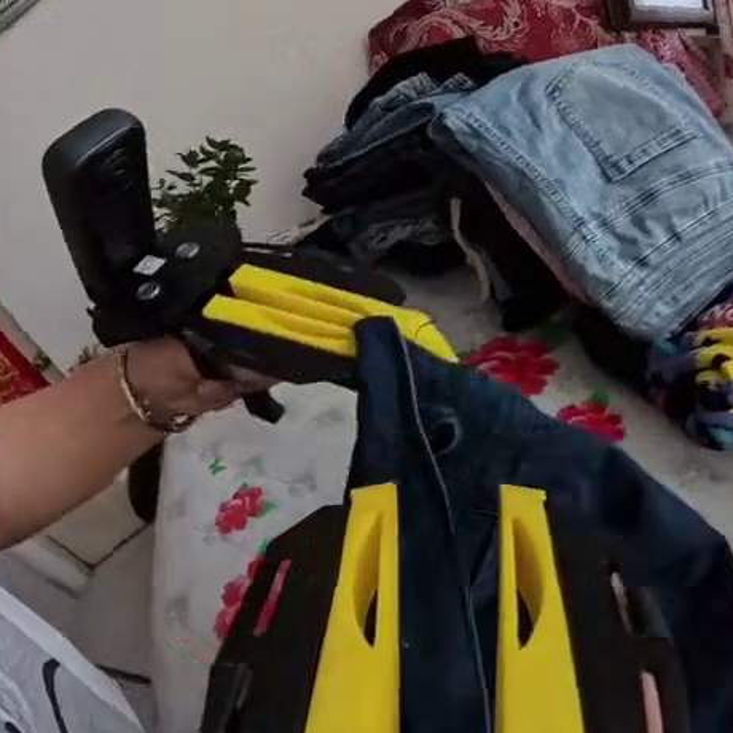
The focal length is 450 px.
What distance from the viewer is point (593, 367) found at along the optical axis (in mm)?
562

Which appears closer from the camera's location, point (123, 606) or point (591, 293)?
point (591, 293)

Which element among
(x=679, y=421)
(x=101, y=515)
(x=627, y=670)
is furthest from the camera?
(x=101, y=515)

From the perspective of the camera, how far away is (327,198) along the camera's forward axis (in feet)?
3.388

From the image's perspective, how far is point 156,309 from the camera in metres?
0.202

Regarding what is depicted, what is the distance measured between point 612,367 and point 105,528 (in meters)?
2.817

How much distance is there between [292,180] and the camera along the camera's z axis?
5.736ft

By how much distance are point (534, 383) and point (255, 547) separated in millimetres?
437

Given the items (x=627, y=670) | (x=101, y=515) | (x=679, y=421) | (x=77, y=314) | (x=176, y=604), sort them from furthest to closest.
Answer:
1. (x=101, y=515)
2. (x=77, y=314)
3. (x=176, y=604)
4. (x=679, y=421)
5. (x=627, y=670)

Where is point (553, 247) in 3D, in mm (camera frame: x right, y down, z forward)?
(213, -150, 505)

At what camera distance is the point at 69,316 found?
5.464 feet

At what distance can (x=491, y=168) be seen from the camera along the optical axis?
507 millimetres

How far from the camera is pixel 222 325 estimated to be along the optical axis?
192mm

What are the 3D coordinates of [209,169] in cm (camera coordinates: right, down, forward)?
(-46.5, -60.1, 128.4)

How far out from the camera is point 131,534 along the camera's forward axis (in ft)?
7.952

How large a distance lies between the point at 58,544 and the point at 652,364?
3146 mm

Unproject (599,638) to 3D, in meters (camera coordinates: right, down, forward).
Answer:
(0.040, 0.045, 0.060)

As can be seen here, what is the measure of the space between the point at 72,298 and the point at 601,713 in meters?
2.044

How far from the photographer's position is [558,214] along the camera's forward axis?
0.473 m

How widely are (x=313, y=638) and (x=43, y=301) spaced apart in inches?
80.27

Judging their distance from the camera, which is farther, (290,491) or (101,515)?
(101,515)

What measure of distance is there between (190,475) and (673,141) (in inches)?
34.84

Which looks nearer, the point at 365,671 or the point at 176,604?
the point at 365,671
